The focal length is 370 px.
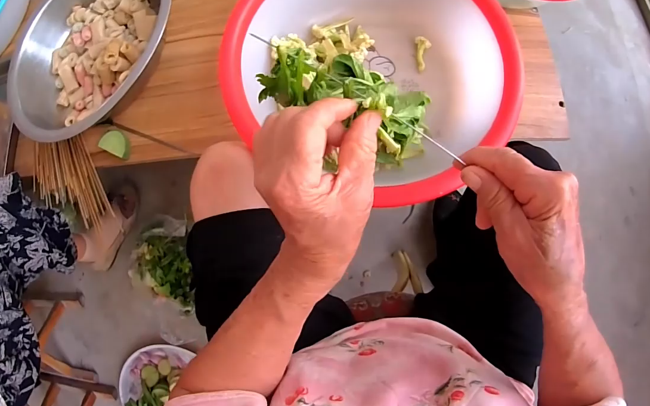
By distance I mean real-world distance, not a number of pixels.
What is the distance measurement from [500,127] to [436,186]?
108mm

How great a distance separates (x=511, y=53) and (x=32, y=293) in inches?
52.39

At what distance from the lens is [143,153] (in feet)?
1.77

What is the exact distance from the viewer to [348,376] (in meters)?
0.31

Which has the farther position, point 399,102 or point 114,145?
point 114,145

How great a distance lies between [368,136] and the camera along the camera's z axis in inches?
8.95

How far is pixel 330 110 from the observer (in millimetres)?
213

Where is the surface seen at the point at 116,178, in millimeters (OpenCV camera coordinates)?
(-521, -61, 813)

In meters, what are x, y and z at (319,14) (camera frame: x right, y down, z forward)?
(-0.005, -0.281, 0.499)

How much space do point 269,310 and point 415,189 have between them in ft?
0.66

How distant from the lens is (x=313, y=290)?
0.26 meters

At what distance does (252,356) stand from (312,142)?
0.18 metres

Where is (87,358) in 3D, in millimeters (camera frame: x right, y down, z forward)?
(-683, 457, 830)

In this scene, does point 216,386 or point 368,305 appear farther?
point 368,305

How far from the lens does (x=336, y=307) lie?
0.50 meters

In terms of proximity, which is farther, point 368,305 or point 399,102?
point 368,305

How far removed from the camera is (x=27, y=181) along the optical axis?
0.56 meters

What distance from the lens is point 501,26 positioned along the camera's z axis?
1.282 ft

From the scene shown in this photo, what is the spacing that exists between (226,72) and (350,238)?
28.8cm

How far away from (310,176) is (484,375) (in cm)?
24.5

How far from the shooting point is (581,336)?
0.703 ft
